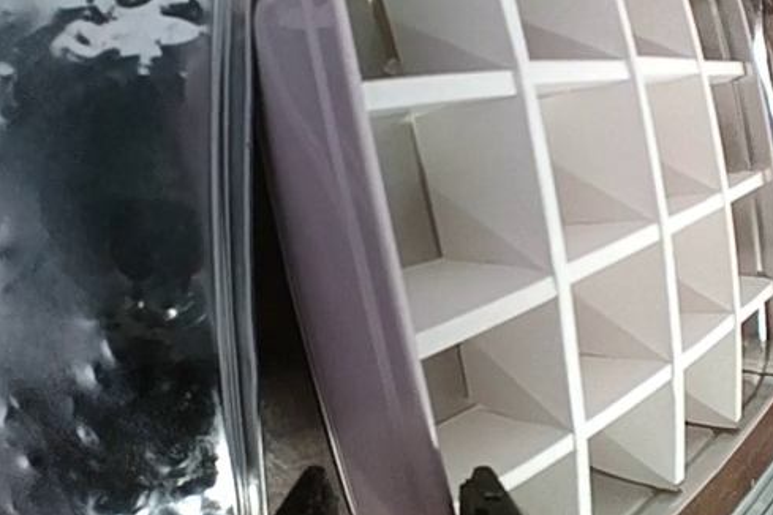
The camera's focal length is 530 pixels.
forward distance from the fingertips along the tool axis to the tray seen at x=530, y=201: 4.3 centimetres
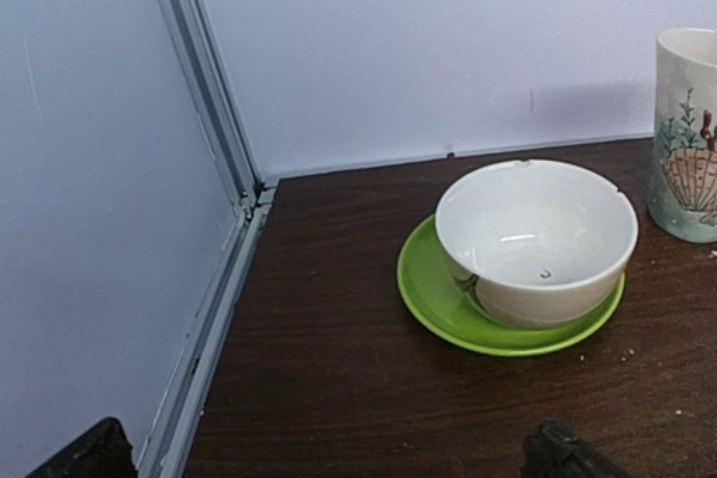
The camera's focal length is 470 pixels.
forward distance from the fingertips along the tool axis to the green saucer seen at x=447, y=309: 16.6 centimetres
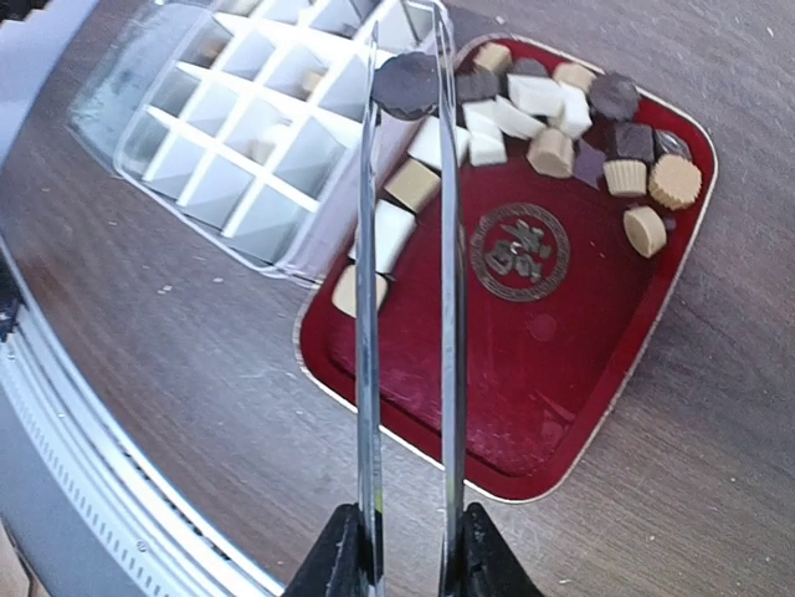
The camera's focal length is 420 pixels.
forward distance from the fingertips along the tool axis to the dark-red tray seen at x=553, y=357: 12.1 centimetres
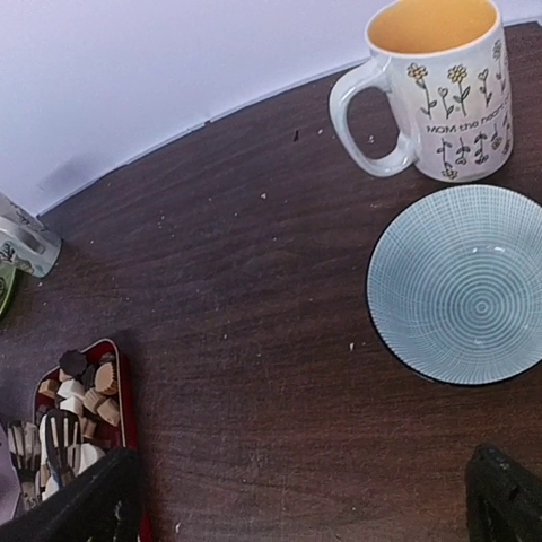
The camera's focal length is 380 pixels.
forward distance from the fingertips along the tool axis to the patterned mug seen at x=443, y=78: 14.6 centimetres
